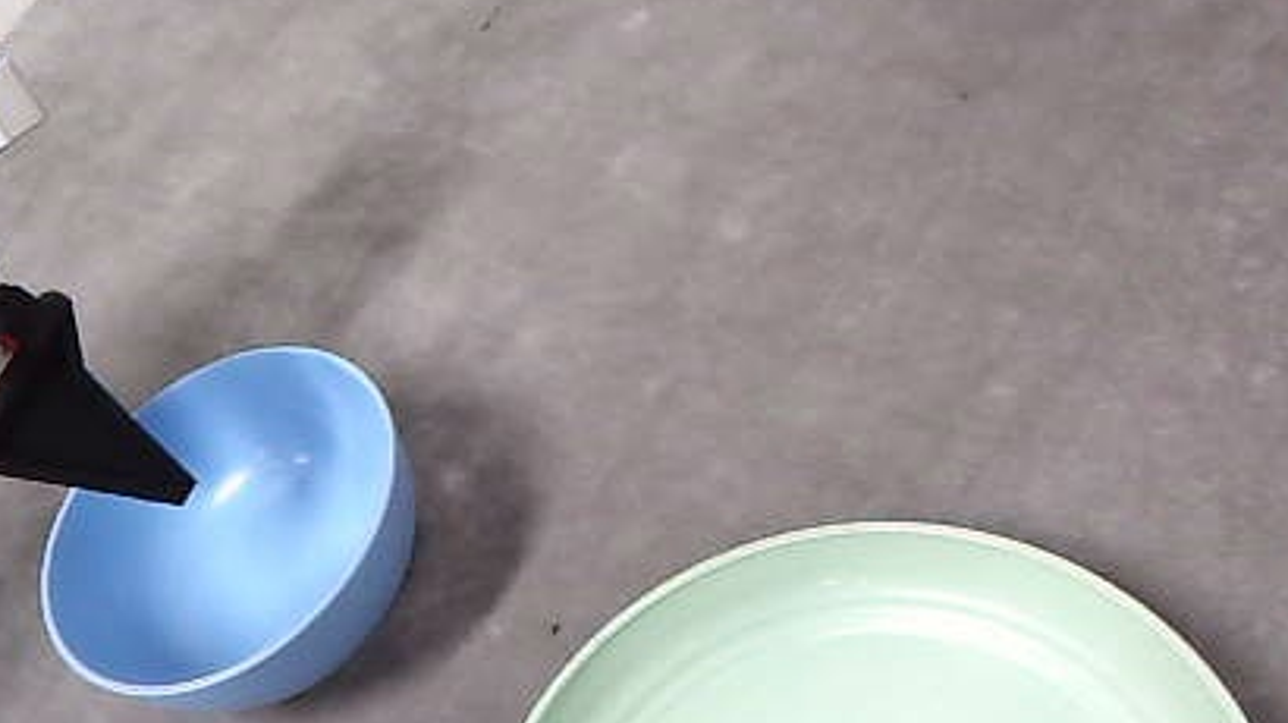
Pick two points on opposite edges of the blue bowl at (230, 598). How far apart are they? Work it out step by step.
Physical span ≈ 13.0 cm
Edges: (115, 690), (368, 382)
Apparent span = √((368 - 115)² + (690 - 382)²) = 399 px
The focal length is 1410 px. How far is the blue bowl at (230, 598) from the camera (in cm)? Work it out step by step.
Depth = focal length · physical span / apparent span = 1410 · 13.0 / 399 = 45.9 cm
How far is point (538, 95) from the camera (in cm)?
59.8
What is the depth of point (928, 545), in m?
0.39
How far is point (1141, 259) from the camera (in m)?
0.44
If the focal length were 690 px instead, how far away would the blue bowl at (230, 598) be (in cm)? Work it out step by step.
Depth = focal length · physical span / apparent span = 690 · 13.0 / 399 = 22.5 cm
